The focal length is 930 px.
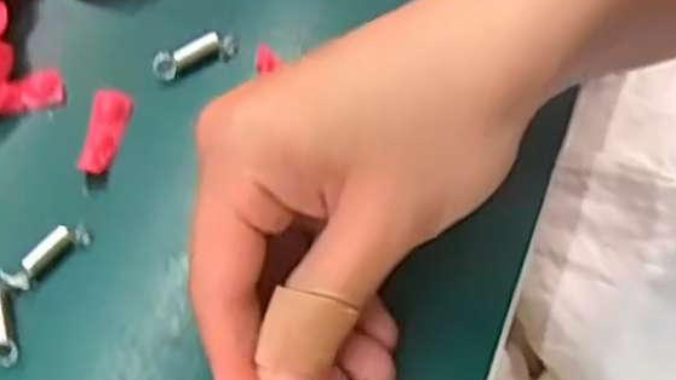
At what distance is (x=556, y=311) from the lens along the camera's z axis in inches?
14.60

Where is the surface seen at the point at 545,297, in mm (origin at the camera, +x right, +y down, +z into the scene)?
(84, 43, 375)

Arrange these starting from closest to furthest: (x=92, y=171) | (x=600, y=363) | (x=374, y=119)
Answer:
1. (x=374, y=119)
2. (x=92, y=171)
3. (x=600, y=363)

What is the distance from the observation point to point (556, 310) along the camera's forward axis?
371 mm

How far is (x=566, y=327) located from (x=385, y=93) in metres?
0.190

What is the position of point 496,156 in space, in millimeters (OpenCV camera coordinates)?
(37, -8, 220)

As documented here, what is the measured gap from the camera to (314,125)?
0.210 metres

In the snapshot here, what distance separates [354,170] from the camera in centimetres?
21.2

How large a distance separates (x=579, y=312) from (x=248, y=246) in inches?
7.60

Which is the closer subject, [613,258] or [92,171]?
[92,171]

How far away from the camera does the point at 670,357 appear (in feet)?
1.125

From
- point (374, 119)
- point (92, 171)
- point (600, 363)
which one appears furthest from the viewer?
point (600, 363)

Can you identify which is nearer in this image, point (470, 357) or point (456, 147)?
point (456, 147)

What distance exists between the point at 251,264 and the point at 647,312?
0.653 ft

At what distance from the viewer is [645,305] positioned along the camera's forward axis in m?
0.363

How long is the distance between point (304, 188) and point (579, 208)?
215 millimetres

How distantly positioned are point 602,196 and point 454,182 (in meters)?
0.201

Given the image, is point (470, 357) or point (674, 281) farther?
point (674, 281)

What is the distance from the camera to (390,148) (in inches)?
8.32

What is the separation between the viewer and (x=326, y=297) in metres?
0.222

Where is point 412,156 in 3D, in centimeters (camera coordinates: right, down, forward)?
(1.7, -0.8, 21.2)

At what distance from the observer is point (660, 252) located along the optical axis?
1.249 feet
